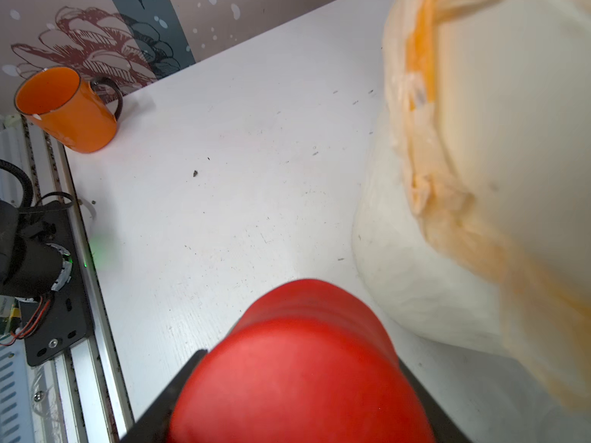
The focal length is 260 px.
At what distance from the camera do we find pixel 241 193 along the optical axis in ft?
1.24

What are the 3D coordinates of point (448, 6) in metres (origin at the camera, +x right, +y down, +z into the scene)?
(0.039, -0.051, 0.065)

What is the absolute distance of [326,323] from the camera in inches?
2.49

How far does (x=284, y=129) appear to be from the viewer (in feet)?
1.37

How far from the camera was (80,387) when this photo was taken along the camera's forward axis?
0.30m

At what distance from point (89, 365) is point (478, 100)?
420 millimetres

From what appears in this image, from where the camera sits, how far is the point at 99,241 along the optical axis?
359 mm

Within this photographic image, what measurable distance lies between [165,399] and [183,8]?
597mm

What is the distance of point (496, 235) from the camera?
8.5cm

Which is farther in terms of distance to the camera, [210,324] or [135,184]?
[135,184]

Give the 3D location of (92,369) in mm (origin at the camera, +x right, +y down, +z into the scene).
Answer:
(-238, 162, 302)

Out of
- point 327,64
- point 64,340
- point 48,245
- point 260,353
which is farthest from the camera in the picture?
point 327,64

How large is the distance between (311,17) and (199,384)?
62.6 cm

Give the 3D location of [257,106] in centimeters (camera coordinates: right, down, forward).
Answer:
(-6.6, -18.5, 43.8)

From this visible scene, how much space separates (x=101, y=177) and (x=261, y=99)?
283 millimetres

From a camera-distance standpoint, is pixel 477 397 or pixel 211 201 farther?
pixel 211 201

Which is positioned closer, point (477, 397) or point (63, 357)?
point (477, 397)

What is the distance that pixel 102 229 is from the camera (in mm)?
365

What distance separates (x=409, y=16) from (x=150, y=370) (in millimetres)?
372

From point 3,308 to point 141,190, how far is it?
20.4 centimetres

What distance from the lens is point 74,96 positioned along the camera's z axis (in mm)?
344

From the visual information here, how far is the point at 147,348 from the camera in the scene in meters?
0.31

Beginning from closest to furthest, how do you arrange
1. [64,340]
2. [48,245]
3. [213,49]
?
1. [64,340]
2. [48,245]
3. [213,49]
